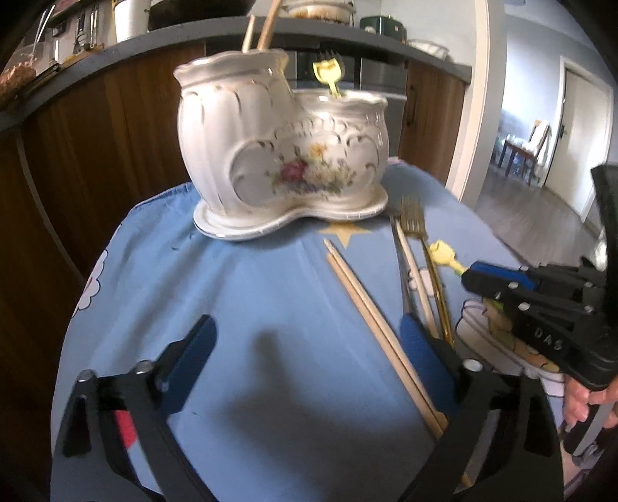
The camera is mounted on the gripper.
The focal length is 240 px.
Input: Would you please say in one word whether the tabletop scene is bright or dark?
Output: Bright
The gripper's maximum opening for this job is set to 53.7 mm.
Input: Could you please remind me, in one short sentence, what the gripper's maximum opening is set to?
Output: The gripper's maximum opening is set to 53.7 mm.
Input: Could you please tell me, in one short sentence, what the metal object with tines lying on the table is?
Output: It is a fork.
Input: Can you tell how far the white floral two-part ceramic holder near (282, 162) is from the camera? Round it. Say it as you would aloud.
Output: Sixteen centimetres
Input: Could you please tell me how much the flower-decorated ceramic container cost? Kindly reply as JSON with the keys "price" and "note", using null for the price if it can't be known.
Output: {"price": null, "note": "The price can't be told from the photo."}
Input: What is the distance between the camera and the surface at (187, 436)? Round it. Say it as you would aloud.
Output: Nine centimetres
